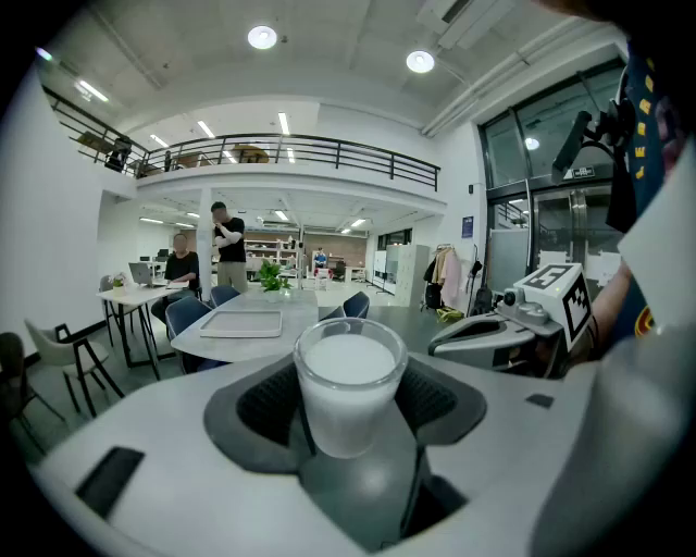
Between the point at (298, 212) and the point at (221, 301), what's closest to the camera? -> the point at (221, 301)
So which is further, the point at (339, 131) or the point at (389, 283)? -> the point at (389, 283)
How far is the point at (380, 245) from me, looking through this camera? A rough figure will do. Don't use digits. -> twenty-two feet
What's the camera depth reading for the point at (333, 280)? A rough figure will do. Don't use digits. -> twenty-two feet
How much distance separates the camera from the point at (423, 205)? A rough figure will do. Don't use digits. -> eleven feet
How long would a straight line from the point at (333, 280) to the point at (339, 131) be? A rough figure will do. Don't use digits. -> seventeen feet
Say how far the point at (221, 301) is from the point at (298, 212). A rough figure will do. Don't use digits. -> fifteen feet
